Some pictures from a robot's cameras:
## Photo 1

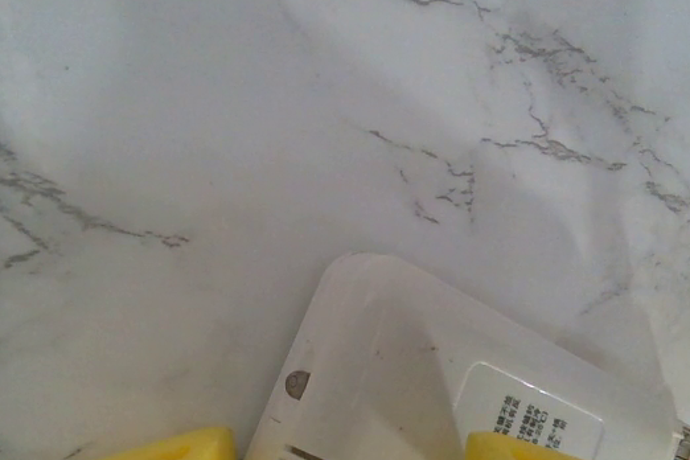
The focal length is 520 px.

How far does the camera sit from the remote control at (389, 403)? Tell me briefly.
Somewhere near 3.5 in.
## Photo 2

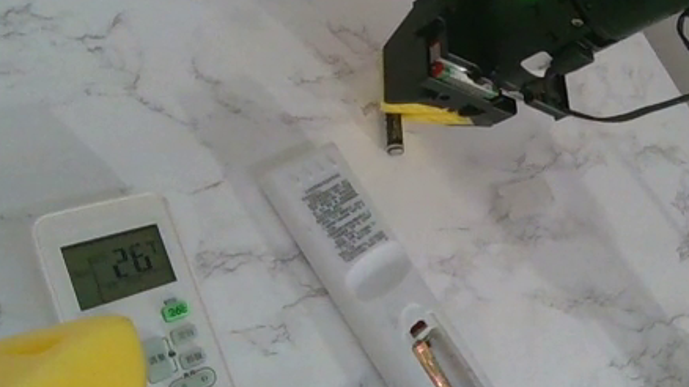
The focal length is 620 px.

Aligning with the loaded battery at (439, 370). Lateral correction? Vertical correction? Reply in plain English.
0.1 in right and 6.9 in down to line up with the loaded battery at (439, 370).
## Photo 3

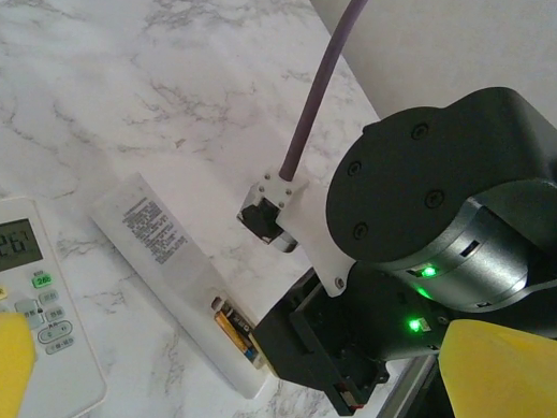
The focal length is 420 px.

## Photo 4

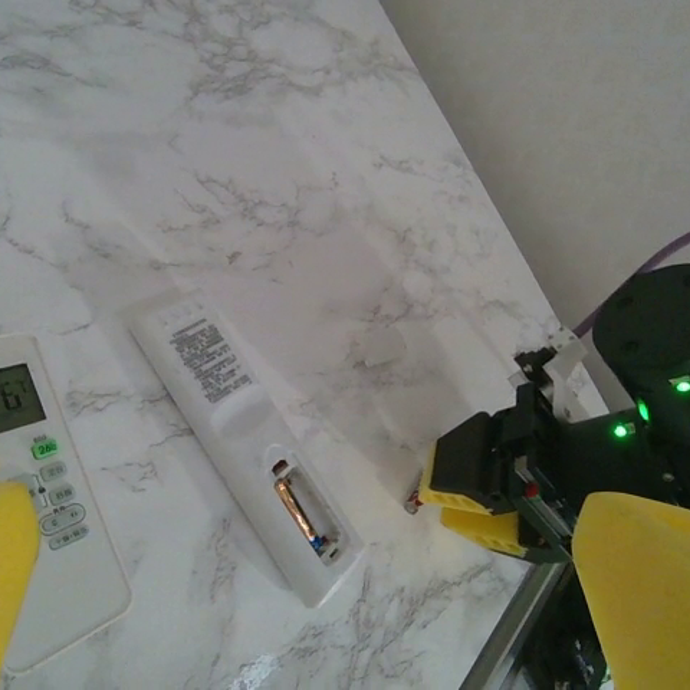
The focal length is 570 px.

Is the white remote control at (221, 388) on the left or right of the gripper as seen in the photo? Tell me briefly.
left
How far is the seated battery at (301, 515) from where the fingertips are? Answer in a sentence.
The fingertips are 8.5 in from the seated battery at (301, 515).
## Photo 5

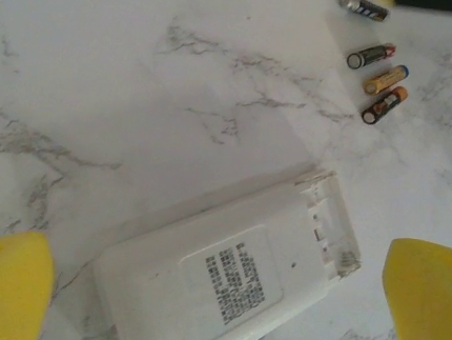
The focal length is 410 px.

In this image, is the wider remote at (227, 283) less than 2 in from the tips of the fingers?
no
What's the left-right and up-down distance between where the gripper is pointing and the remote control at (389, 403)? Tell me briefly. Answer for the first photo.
0.2 in right and 0.5 in up, roughly.
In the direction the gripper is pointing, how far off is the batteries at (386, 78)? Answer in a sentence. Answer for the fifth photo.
I'd say 6.9 in.
